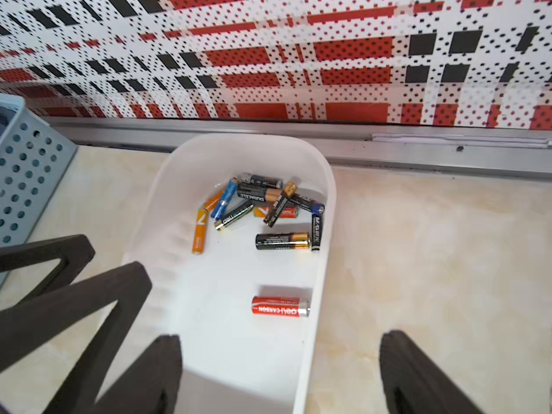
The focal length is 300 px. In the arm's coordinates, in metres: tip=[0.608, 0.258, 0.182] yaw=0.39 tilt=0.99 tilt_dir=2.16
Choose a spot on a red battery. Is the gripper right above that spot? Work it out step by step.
Red battery: at (287, 307)
Spot straight below the gripper: (337, 360)
Gap right in the image ≈ -0.037 m
Gap up in the image ≈ 0.036 m
Image right, in the arm's axes = (cos(yaw), sin(yaw)) = (cos(0.39), sin(0.39)) = (0.925, 0.380)
Image up, in the arm's axes = (-sin(yaw), cos(yaw)) = (-0.380, 0.925)
Move = gap right × image right + gap up × image up = -0.037 × (0.925, 0.380) + 0.036 × (-0.380, 0.925) = (-0.048, 0.019) m
New position = tip + move = (0.608, 0.258) + (-0.048, 0.019) = (0.560, 0.277) m
Distance to move = √((-0.048)² + 0.019²) = 0.052 m
Lined up (within 0.02 m)? 0.052 ≥ 0.02, so no
